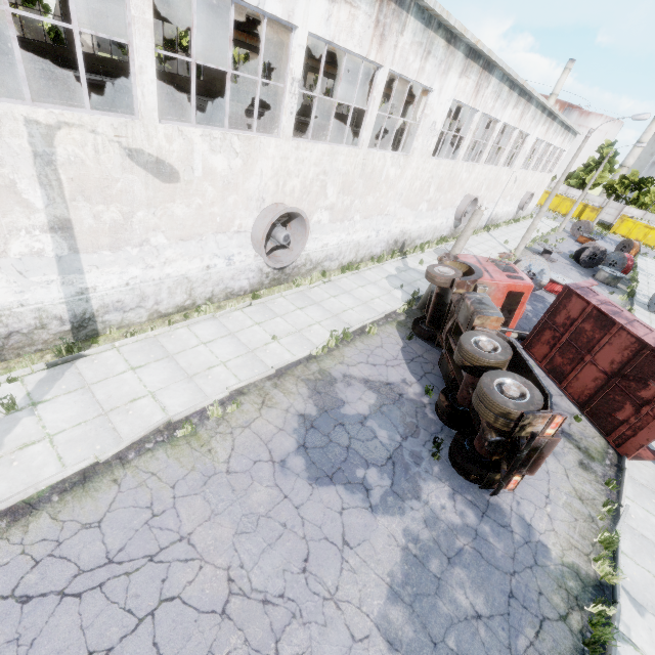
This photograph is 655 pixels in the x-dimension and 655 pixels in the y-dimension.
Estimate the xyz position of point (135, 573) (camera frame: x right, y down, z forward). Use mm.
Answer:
(-3088, 3960, 5270)

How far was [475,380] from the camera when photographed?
875 cm

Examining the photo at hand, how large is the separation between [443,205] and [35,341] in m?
21.7

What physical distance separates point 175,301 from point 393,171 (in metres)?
11.3

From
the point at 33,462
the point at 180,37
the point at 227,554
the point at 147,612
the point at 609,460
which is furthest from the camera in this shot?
the point at 180,37

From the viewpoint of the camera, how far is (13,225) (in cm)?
657

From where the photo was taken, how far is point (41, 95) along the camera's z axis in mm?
18484

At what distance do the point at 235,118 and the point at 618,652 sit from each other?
24318mm

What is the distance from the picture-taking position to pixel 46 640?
14.7 ft

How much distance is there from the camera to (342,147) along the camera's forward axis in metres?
12.0

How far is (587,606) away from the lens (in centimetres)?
649

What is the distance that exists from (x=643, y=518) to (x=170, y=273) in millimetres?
14495

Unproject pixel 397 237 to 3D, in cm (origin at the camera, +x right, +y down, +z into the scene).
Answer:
(411, -526, 1922)

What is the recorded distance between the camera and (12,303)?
7270 millimetres

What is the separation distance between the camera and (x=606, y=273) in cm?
2575

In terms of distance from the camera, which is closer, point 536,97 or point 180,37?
point 536,97

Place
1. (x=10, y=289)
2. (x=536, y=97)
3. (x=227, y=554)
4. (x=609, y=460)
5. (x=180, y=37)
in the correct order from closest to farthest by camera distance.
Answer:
(x=227, y=554), (x=10, y=289), (x=609, y=460), (x=536, y=97), (x=180, y=37)

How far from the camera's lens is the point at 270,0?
25.3ft

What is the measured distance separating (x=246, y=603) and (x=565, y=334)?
13.2 m

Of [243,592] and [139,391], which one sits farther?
[139,391]

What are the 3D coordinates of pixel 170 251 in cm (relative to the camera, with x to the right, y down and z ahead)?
(-447, -217, 931)

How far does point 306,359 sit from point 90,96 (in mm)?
22539

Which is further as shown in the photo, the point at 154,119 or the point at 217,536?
the point at 154,119
